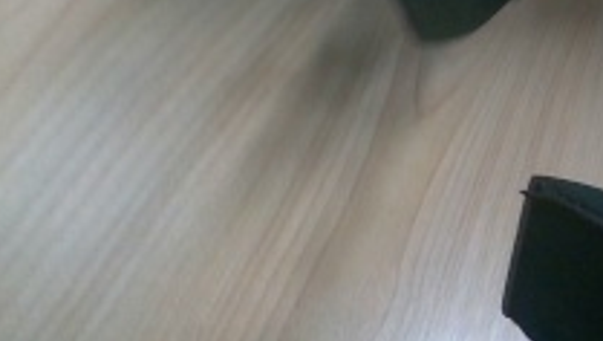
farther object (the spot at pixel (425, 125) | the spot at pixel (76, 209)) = The spot at pixel (425, 125)
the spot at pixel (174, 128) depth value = 0.193 meters
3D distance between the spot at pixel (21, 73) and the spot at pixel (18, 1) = 0.036 meters
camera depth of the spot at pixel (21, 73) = 0.192 meters
